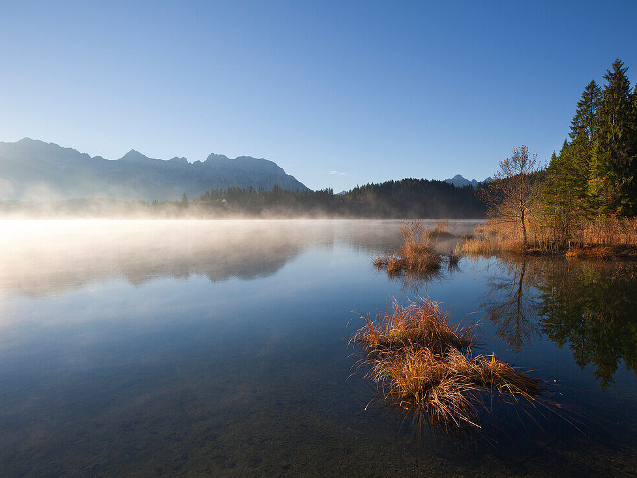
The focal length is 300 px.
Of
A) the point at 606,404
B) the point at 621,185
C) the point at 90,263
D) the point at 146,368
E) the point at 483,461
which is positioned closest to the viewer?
the point at 483,461

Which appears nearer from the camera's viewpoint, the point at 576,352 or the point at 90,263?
the point at 576,352

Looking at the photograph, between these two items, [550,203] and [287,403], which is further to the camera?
[550,203]

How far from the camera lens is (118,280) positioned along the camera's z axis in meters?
14.8

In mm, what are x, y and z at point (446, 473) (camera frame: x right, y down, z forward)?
(1475, 2696, 3408)

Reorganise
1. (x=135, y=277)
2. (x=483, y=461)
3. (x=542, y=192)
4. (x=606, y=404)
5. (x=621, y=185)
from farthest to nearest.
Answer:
(x=621, y=185), (x=542, y=192), (x=135, y=277), (x=606, y=404), (x=483, y=461)

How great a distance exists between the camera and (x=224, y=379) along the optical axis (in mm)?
5843

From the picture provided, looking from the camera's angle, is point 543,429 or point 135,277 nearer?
point 543,429

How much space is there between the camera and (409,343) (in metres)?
6.83

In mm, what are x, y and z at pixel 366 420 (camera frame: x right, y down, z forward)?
(721, 2695, 4432)

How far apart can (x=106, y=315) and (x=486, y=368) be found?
10.7 metres

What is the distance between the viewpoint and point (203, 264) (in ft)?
62.1

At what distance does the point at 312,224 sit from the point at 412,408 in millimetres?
67791

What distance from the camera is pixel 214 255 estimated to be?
74.1 ft

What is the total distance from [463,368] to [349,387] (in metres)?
2.05

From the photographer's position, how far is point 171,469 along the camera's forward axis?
12.1ft

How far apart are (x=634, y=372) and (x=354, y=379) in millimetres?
5441

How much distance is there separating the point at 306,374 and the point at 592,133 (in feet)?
211

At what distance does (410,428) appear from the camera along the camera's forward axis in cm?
419

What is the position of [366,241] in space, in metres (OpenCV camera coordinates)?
(5.31, 0.31, 32.62)

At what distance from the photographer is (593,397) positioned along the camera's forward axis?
4.76 meters

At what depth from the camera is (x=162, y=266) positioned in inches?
727

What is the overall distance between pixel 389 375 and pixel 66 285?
1490 centimetres
